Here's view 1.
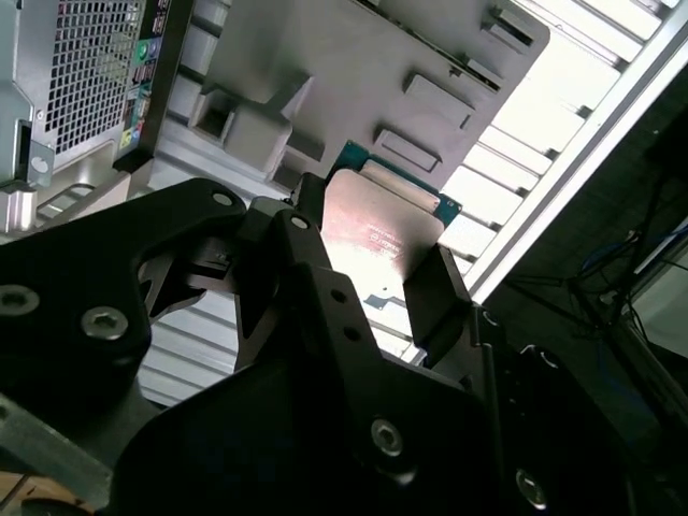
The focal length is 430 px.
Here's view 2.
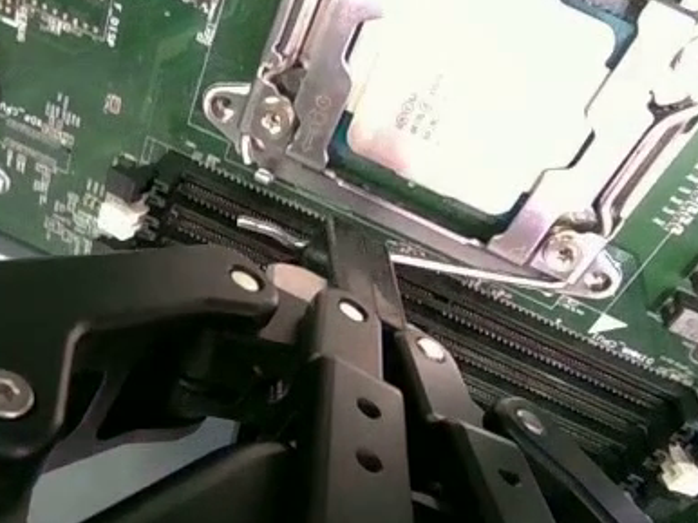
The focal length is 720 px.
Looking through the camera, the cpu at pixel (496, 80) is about 5.6 inches away.
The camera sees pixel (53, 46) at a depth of 6.4 inches.
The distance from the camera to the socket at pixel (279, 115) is 6.1 inches.
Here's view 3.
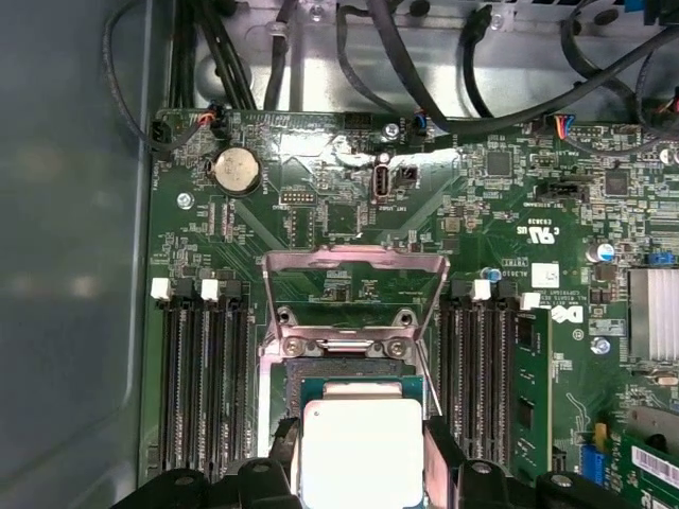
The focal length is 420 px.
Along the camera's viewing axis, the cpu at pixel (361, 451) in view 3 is 5.7 inches out.
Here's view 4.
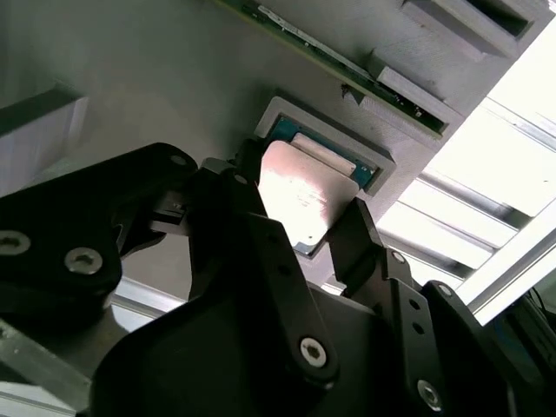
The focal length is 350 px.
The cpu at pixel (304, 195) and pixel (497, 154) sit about 3.6 inches from each other.
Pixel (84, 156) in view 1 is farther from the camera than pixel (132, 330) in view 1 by 8.5 inches.
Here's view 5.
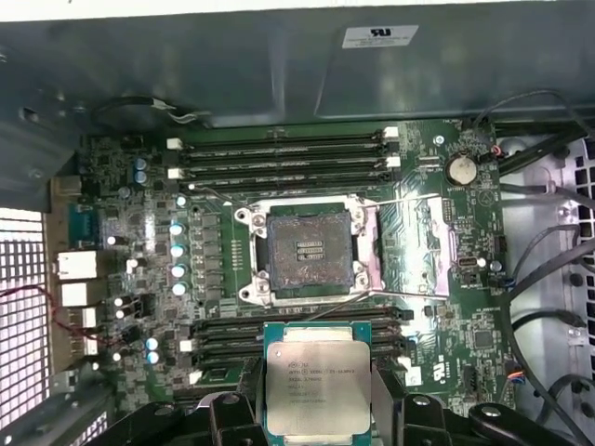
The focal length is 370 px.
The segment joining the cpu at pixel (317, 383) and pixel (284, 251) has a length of 4.7 inches.
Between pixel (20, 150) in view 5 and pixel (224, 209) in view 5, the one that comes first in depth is pixel (20, 150) in view 5.
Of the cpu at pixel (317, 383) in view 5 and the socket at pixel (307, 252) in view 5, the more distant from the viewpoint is the socket.
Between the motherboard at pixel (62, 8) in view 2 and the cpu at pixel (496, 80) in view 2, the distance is 3.8 inches.
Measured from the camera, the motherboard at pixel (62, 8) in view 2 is 6.2 inches away.
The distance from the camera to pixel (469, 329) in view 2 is 7.1 inches.
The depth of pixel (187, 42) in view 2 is 6.2 inches.
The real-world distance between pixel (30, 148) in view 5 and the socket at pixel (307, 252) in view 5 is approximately 6.7 inches.
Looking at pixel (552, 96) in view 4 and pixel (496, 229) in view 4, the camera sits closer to pixel (552, 96) in view 4.
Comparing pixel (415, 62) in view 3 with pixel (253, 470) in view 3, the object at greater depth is pixel (415, 62) in view 3.
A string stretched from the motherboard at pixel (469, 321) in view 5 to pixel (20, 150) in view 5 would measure 11.5 inches.
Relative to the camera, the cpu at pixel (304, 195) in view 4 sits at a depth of 5.8 inches.
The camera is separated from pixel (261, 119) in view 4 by 5.2 inches.
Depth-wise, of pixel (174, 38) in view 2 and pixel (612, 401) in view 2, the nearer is pixel (174, 38) in view 2.
